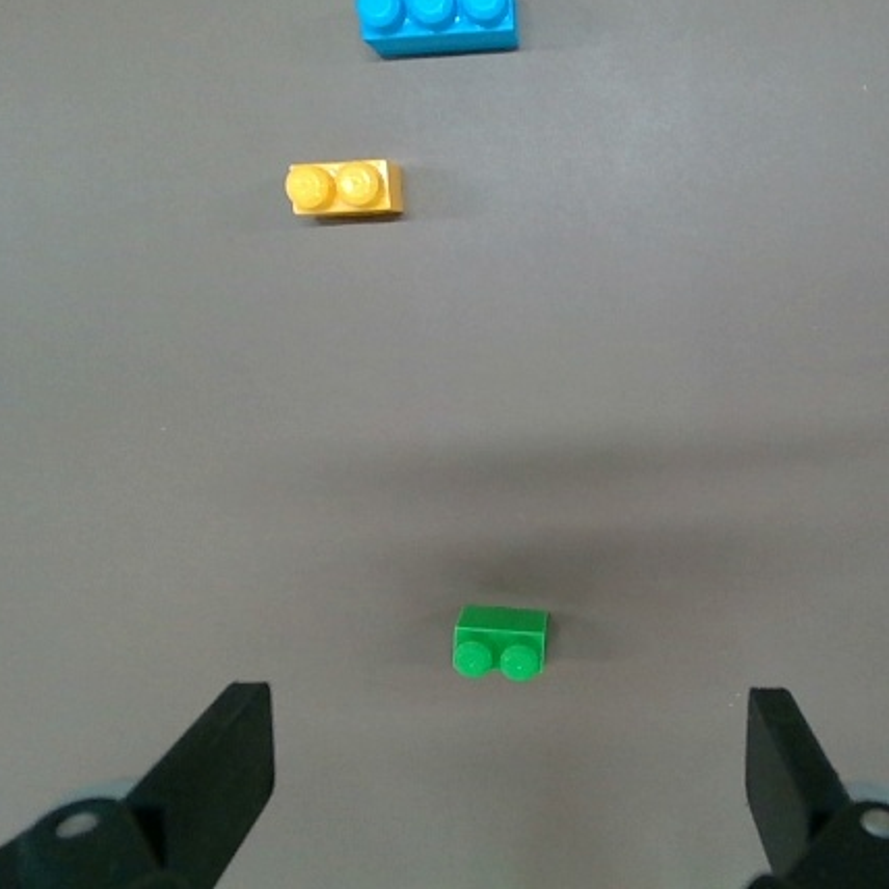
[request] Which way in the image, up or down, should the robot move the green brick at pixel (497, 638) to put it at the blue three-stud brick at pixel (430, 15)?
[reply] up
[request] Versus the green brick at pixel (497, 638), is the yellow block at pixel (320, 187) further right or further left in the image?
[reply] left
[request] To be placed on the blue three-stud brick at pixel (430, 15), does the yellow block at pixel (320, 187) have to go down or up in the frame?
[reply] up
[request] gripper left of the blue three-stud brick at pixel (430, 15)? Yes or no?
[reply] no
